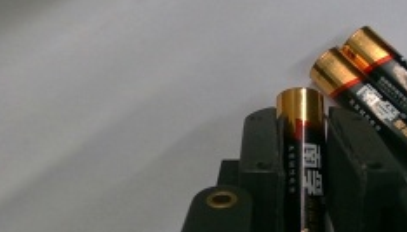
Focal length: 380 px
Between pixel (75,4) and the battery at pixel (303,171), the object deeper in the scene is pixel (75,4).
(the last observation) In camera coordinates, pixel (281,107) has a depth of 10 cm.
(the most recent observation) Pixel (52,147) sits 13 cm from the camera.
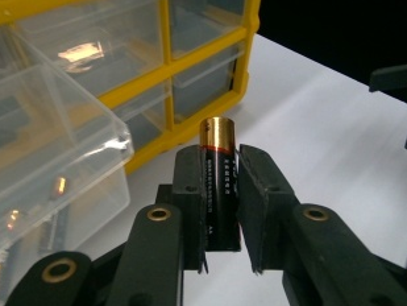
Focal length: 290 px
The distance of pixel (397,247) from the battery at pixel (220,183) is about 29 cm.
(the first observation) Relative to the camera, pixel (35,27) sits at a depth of 15 cm.
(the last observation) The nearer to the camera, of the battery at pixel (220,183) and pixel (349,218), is the battery at pixel (220,183).
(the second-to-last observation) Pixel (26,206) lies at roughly 12 cm from the camera.
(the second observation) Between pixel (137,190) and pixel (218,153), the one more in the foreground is pixel (218,153).
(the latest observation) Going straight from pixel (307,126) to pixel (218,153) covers 35 cm.
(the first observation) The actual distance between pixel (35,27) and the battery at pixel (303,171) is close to 12 cm.
